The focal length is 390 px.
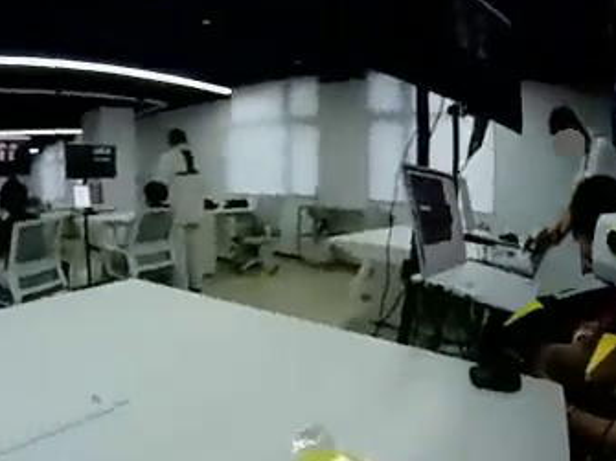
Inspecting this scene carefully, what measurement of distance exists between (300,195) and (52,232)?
11.160 feet

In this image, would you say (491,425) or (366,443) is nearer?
(366,443)

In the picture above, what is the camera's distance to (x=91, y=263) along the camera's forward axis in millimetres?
3571

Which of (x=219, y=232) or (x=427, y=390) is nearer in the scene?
(x=427, y=390)

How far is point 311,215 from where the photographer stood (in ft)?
16.45

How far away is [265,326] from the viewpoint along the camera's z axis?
790 millimetres

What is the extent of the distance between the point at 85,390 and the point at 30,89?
215.38 inches

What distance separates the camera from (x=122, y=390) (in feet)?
1.55

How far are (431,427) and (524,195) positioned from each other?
4.27 meters

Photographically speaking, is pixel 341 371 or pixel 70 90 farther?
pixel 70 90

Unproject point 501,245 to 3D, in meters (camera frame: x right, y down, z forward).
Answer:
(0.817, 0.024, 1.493)

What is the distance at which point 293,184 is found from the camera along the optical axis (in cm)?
529.2

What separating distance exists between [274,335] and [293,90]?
16.314ft

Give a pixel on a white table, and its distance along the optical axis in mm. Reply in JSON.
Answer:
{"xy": [166, 360], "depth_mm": 582}

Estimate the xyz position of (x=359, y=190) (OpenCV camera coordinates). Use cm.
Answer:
(65.3, -51.3, 485.5)

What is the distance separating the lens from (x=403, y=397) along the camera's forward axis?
20.74 inches

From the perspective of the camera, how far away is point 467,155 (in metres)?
1.77

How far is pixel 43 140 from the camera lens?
17.493 feet
